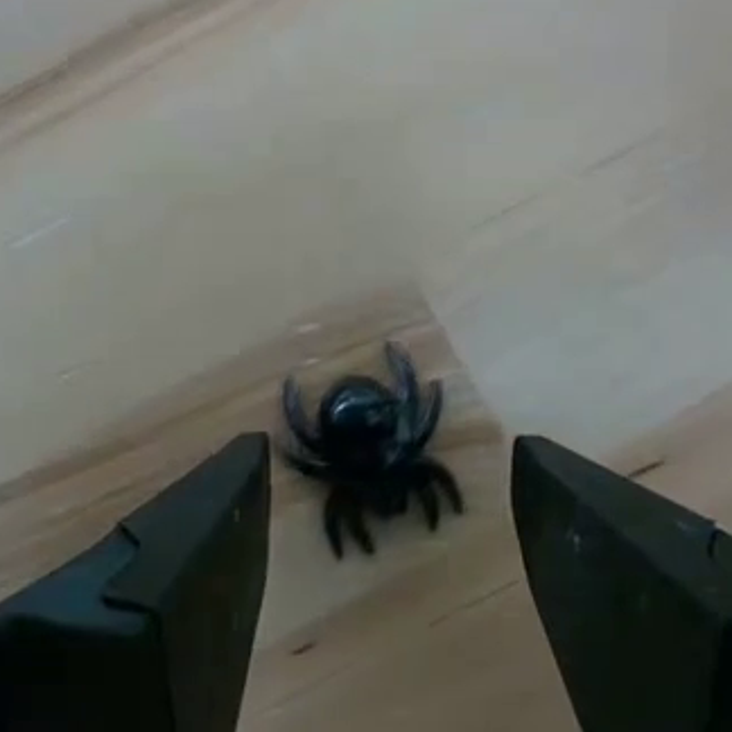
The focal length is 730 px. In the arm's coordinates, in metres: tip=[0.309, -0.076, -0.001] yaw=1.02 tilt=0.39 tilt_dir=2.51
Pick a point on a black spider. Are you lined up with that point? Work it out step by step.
Black spider: pixel (367, 441)
Going straight down, the gripper lands at: (388, 459)
Offset right in the image ≈ -0.003 m
Offset up in the image ≈ 0.003 m
Image right, in the arm's axes = (cos(yaw), sin(yaw)) = (cos(1.02), sin(1.02)) = (0.523, 0.852)
Image up, in the arm's axes = (-sin(yaw), cos(yaw)) = (-0.852, 0.523)
Move = offset right × image right + offset up × image up = -0.003 × (0.523, 0.852) + 0.003 × (-0.852, 0.523) = (-0.004, -0.001) m
New position = tip + move = (0.309, -0.076) + (-0.004, -0.001) = (0.305, -0.077) m
Distance to move = √((-0.004)² + (-0.001)²) = 0.004 m
Lined up (within 0.02 m)? 0.004 < 0.02, so yes
